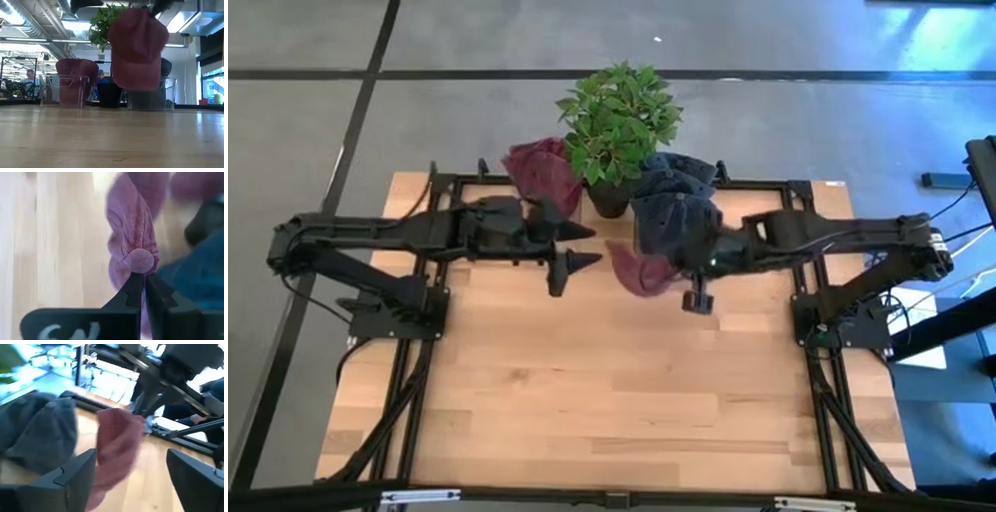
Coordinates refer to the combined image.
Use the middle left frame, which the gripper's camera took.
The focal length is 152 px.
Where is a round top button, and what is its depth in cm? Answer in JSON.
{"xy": [140, 260], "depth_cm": 10.4}
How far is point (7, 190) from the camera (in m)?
0.349
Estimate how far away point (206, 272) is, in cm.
23.8
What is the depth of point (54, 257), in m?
0.337
